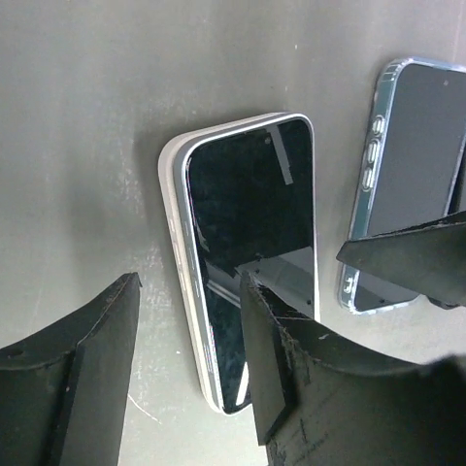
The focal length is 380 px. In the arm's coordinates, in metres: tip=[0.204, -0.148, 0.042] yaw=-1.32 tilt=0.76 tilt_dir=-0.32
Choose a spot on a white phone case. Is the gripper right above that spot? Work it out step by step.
White phone case: pixel (179, 243)
Spot straight below the gripper: (159, 261)
Error right in the picture ≈ 0.004 m
Error up in the picture ≈ 0.011 m
Picture right, in the arm's axes = (cos(yaw), sin(yaw)) = (cos(-1.32), sin(-1.32)) = (0.248, -0.969)
Picture up, in the arm's axes = (-sin(yaw), cos(yaw)) = (0.969, 0.248)
Move = error right × picture right + error up × picture up = 0.004 × (0.248, -0.969) + 0.011 × (0.969, 0.248) = (0.012, -0.001) m
Target = tip + move = (0.204, -0.148) + (0.012, -0.001) = (0.216, -0.149) m
Length of the move = √(0.012² + (-0.001)²) = 0.012 m
Lined up (within 0.02 m)? 0.012 < 0.02, so yes
